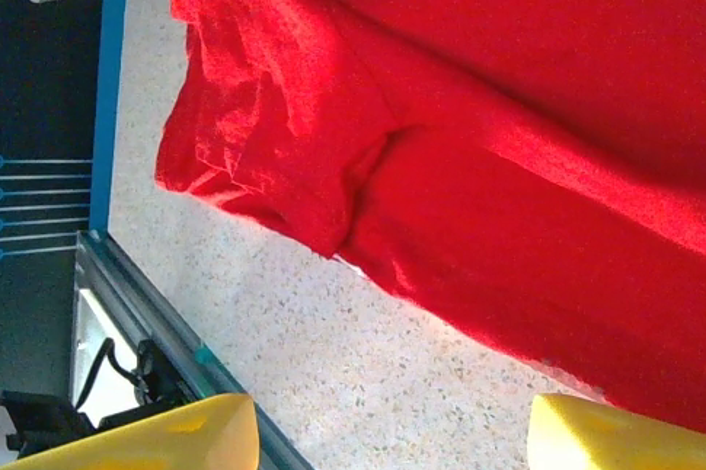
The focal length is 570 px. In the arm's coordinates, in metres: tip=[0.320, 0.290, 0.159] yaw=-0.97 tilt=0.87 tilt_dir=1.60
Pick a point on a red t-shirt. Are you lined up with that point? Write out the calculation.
Red t-shirt: pixel (571, 102)
Spot straight below the gripper: (681, 297)
Error right in the image ≈ -0.036 m
Error up in the image ≈ 0.070 m
Image right, in the arm's axes = (cos(yaw), sin(yaw)) = (cos(-0.97), sin(-0.97)) = (0.565, -0.825)
Image up, in the arm's axes = (-sin(yaw), cos(yaw)) = (0.825, 0.565)
Move = error right × image right + error up × image up = -0.036 × (0.565, -0.825) + 0.070 × (0.825, 0.565) = (0.037, 0.069) m
Target = tip + move = (0.320, 0.290) + (0.037, 0.069) = (0.357, 0.359) m
Length of the move = √(0.037² + 0.069²) = 0.078 m
Lined up (within 0.02 m)? 0.078 ≥ 0.02, so no
